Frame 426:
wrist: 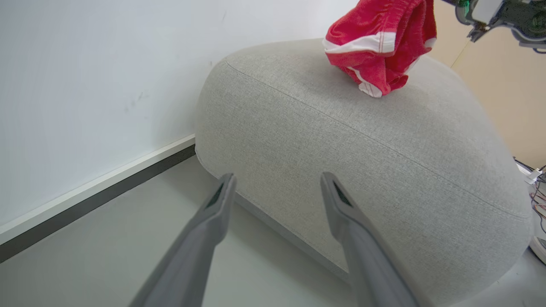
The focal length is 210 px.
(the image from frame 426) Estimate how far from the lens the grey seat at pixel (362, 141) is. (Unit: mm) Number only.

275

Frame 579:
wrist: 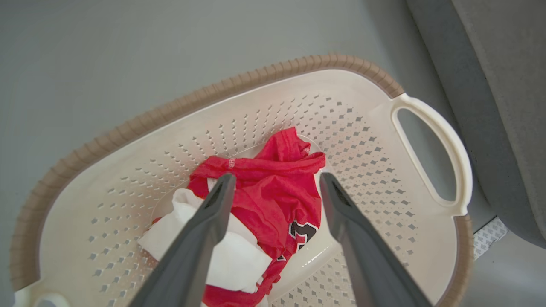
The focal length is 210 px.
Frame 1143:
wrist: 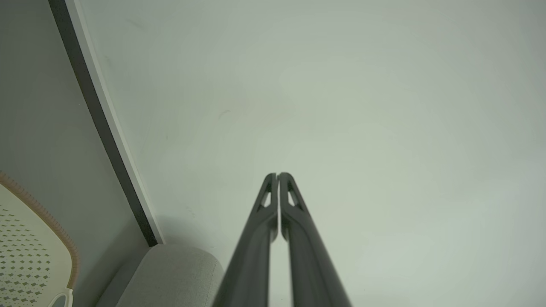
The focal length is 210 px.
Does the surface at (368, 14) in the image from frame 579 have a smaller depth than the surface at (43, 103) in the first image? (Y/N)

N

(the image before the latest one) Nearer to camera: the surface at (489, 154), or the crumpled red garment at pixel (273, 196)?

crumpled red garment at pixel (273, 196)

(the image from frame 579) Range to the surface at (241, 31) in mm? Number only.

322

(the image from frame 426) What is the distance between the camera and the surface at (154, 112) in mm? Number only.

453

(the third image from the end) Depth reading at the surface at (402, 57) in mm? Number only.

281

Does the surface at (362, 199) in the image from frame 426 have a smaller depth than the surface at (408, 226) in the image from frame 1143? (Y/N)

Y

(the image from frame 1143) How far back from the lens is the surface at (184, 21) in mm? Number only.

458

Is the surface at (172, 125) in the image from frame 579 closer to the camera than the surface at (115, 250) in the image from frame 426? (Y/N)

Y

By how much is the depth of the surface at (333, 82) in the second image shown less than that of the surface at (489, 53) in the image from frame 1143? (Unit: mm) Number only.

287

